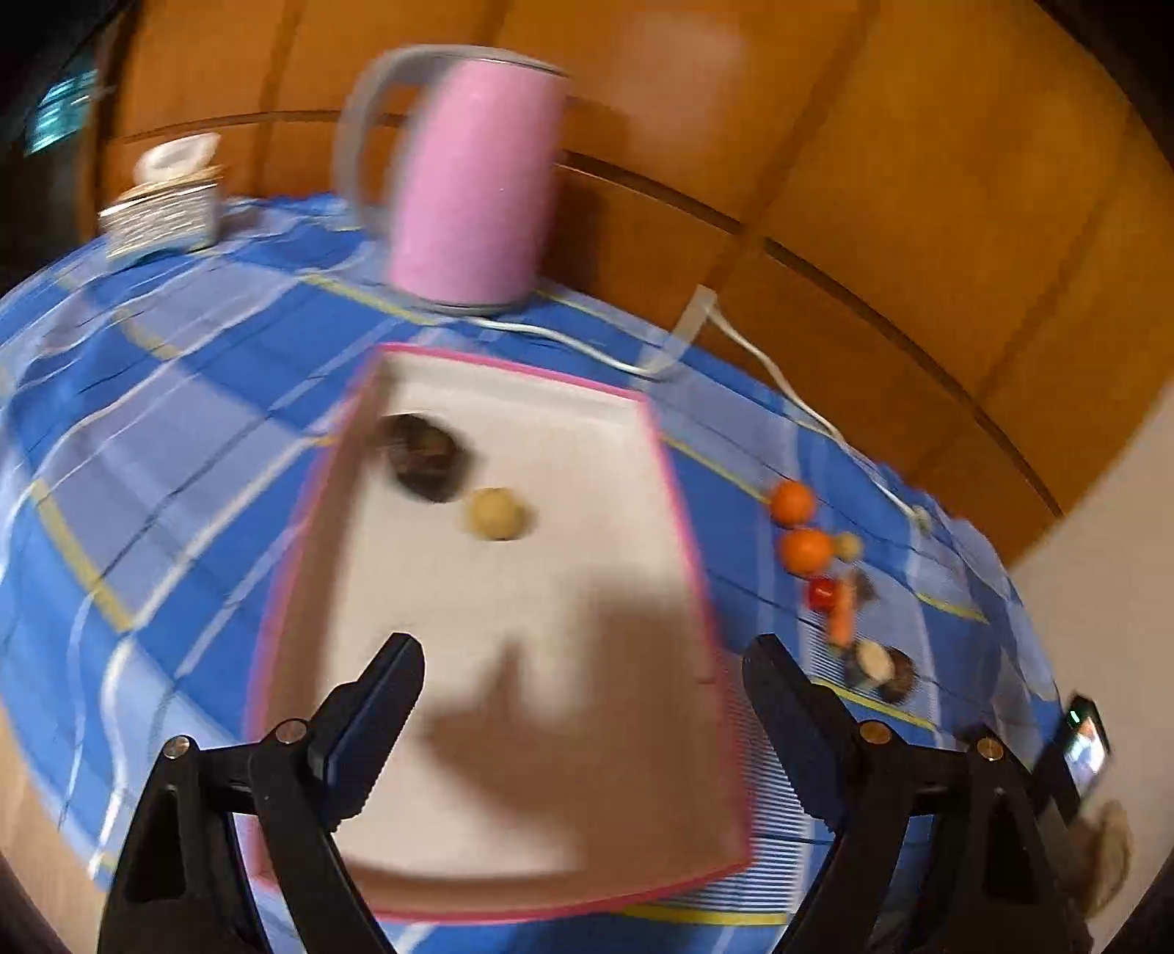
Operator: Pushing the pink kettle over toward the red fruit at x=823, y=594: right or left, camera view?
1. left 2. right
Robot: 2
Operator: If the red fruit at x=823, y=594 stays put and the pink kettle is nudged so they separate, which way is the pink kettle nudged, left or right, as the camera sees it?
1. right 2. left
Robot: 2
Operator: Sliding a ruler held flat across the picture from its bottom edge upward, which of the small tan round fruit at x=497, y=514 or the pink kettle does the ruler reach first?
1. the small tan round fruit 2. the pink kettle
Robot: 1
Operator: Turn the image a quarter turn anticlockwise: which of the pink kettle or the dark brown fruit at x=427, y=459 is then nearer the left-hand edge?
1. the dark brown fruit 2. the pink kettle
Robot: 2
